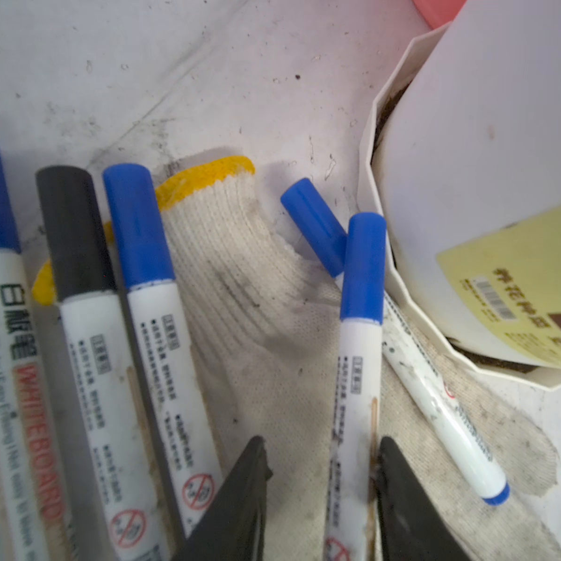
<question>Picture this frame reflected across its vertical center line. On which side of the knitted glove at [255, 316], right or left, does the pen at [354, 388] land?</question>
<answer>left</answer>
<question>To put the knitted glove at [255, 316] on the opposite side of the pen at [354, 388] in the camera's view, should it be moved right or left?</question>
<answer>right</answer>
